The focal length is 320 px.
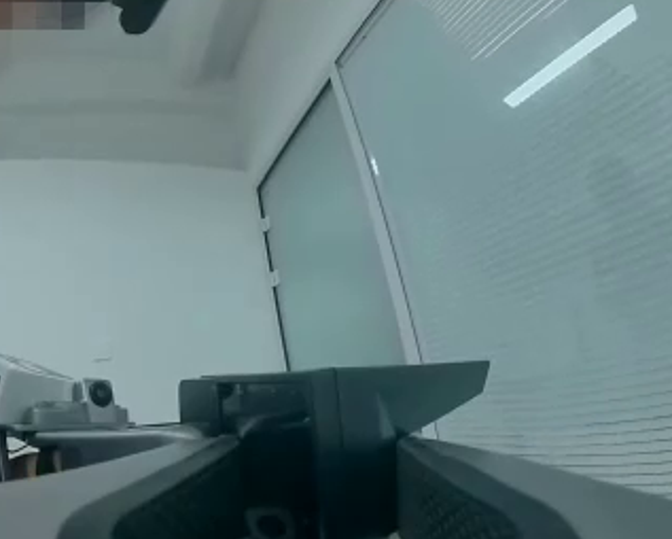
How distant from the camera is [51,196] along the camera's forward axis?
4.495 feet

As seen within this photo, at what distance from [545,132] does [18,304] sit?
2.117 metres

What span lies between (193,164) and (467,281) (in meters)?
1.736

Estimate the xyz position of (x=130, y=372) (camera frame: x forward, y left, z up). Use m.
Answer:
(1.309, 0.974, -0.491)

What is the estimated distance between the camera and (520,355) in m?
0.646

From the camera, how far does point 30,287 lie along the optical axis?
1.201 meters

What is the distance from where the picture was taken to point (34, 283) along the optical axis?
1216mm

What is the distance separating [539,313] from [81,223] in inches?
77.78

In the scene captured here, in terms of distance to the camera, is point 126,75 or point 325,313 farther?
point 126,75

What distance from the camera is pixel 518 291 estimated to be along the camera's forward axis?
0.652 m

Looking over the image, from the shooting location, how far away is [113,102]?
1.720 meters

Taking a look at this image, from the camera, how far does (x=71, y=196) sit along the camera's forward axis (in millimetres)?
1420

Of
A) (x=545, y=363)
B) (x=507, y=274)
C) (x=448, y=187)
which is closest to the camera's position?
(x=545, y=363)

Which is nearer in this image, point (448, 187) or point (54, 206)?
point (448, 187)

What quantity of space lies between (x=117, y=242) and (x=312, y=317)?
1104mm

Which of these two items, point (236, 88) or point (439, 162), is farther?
point (236, 88)

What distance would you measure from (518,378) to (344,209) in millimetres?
800

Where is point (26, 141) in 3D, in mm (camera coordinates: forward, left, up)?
(1387, 1875, 803)

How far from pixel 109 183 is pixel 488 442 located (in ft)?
6.811

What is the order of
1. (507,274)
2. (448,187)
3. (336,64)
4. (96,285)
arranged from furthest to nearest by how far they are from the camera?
(96,285) > (336,64) > (448,187) > (507,274)

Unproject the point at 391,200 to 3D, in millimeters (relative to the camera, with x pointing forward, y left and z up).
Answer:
(960, -169, 210)

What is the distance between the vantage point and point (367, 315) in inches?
42.79

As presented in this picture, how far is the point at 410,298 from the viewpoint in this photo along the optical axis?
0.915 m
